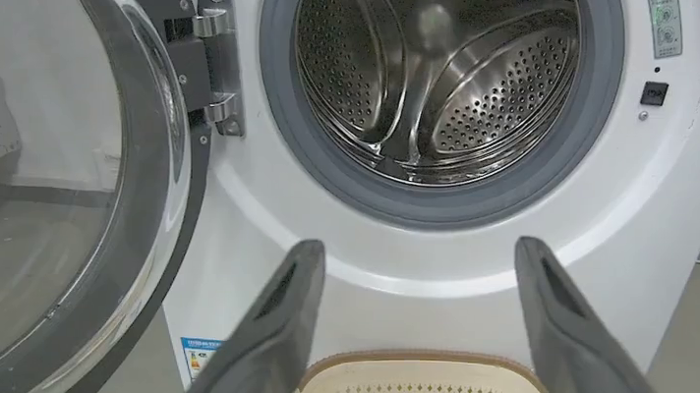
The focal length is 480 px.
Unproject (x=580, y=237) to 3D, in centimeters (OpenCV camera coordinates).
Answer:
(25.1, 4.5, 49.5)

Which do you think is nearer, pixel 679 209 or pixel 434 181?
pixel 679 209

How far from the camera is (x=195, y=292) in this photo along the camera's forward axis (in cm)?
59.0

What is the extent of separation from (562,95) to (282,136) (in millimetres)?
292

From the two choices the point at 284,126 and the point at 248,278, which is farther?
the point at 248,278

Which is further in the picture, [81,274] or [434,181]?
[434,181]

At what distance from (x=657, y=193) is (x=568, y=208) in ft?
0.29

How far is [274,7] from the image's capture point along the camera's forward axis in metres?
0.45

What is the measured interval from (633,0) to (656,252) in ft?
0.85

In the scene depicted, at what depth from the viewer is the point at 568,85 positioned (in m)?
0.47

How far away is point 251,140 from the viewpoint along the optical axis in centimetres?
51.5

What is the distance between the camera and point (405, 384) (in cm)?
58.4

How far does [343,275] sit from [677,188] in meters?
0.37

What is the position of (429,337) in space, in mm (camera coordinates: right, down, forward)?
(94, 173, 570)

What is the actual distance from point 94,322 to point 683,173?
51.6 cm

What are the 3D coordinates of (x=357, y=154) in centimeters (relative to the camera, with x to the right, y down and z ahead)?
(0.8, -4.6, 55.7)

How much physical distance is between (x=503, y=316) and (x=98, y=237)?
41.0 cm

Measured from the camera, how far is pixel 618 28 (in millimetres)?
405

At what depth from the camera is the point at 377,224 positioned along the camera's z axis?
0.53 m

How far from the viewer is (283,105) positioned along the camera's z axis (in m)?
0.49

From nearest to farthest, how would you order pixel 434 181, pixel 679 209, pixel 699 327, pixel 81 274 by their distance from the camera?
pixel 81 274 → pixel 679 209 → pixel 434 181 → pixel 699 327

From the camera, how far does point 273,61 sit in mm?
475

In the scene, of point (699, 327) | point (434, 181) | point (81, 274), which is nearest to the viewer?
point (81, 274)
